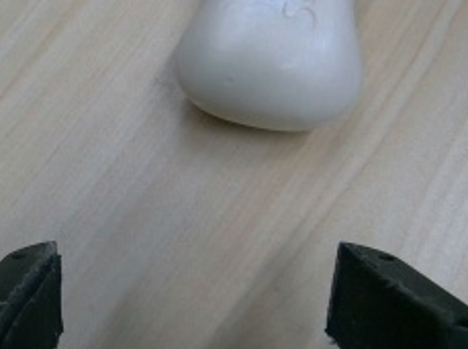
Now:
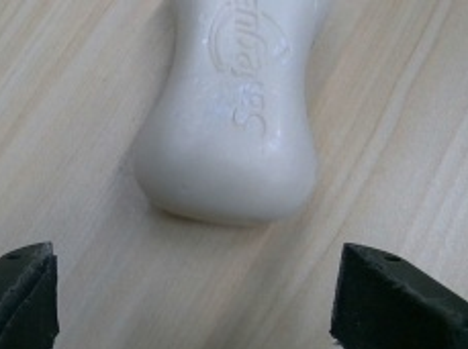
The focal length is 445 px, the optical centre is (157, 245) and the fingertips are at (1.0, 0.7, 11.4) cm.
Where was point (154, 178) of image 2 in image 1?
[197, 71]
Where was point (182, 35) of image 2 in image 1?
out of view
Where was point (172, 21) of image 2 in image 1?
out of view
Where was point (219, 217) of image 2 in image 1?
[260, 119]
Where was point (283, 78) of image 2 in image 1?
out of view
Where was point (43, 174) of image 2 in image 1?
[78, 80]
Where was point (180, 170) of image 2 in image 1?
[226, 61]
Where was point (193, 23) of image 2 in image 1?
out of view
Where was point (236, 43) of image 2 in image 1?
out of view
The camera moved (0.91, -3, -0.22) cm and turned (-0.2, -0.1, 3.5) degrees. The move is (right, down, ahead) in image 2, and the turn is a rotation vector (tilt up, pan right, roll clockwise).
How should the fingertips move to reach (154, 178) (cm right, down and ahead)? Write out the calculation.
Match in image 1: (197, 71)
Lens distortion: small
Without the rotation = (197, 71) rotated by (0.2, 0.1, -3.5) degrees = (187, 67)
Shift in y = 67 − 178 = -111 px
Pixels from centre = 67 − 245 = -178 px
Depth = (focal length × move down − pixels from centre × move ahead) ÷ shift = (445 × (-3) − (-178) × (-0.22)) ÷ (-111) = (-1335 − 39.16) ÷ (-111) = -1374.16 ÷ (-111) = 12.4 cm
Right of the camera = (x − centre x) × depth ÷ focal length = (154 − 157) × 12.4 ÷ 445 = -0.1 cm
Down from the camera = (y − centre y) × depth ÷ focal length = (178 − 245) × 12.4 ÷ 445 = -1.9 cm
From the fingertips = (right, down, depth) − fingertips = (-0.1, -1.9, 12.4) − (1.0, 0.7, 11.4) = (-1.1, -2.6, 1.0) cm
Is that point where the fingertips would close? no
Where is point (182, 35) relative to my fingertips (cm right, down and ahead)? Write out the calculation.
Match in image 1: out of view, so can't triangulate
Depth by eye ≈ 12.9 cm
Right of the camera = (x − centre x) × depth ÷ focal length = (182 − 157) × 12.9 ÷ 445 = 0.7 cm
Down from the camera = (y − centre y) × depth ÷ focal length = (35 − 245) × 12.9 ÷ 445 = -6.1 cm
From the fingertips = (right, down, depth) − fingertips = (0.7, -6.1, 12.9) − (1.0, 0.7, 11.4) = (-0.3, -6.8, 1.5) cm
Is that point where the fingertips would close? no
